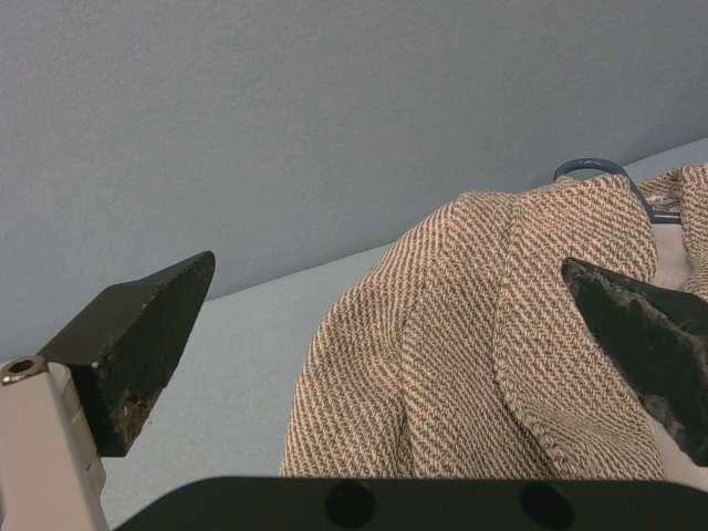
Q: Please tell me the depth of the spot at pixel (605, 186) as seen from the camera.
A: The spot at pixel (605, 186) sits about 19.5 centimeters away.
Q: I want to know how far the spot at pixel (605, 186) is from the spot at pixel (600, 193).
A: It comes to 0.4 centimeters.
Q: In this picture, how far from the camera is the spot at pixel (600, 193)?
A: Maybe 19.5 centimeters.
